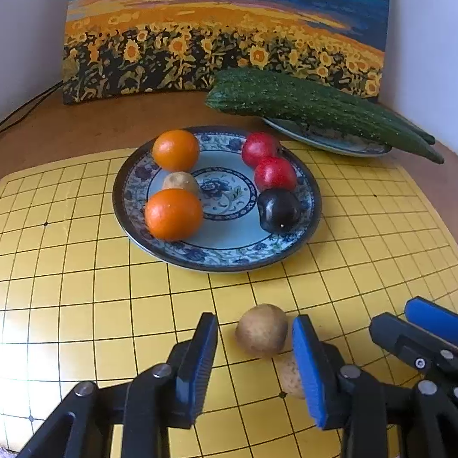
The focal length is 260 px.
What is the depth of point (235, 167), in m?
0.20
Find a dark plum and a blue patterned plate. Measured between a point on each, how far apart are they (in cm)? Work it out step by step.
Dark plum: at (279, 209), depth ≈ 15.6 cm
Blue patterned plate: at (221, 254), depth ≈ 15.5 cm
Offset in the image plane ≈ 4.4 cm
Depth offset = 15.6 − 15.5 = 0.1 cm
Total distance = √(offset in the image plane² + depth offset²) = √(4.4² + 0.1²) = 4.4 cm
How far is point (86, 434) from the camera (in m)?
0.05
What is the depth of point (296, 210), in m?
0.16
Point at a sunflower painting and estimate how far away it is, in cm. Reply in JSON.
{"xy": [221, 30], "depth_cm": 25.2}
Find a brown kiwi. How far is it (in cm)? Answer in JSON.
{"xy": [262, 335], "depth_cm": 11.3}
